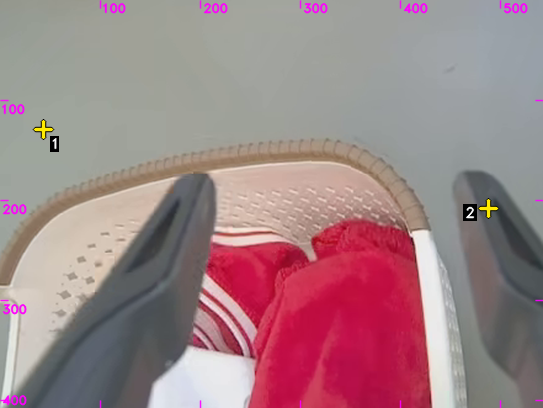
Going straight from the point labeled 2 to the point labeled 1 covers 59.1cm.
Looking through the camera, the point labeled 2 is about 9.6cm away.
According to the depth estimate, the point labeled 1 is 61.9cm from the camera.
